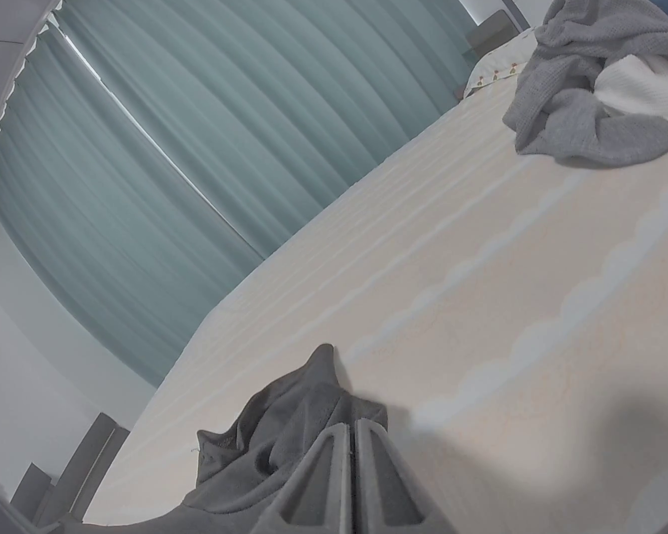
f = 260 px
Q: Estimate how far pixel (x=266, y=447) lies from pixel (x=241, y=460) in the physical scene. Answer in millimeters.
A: 19 millimeters or so.
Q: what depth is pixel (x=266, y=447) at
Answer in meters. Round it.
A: 0.12 meters from the camera.
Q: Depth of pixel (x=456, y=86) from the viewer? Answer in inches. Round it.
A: Depth: 45 inches.
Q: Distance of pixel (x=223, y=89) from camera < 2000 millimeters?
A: yes
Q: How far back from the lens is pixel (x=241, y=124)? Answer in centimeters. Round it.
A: Roughly 117 centimeters.
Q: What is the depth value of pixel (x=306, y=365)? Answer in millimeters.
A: It's about 186 millimeters away.
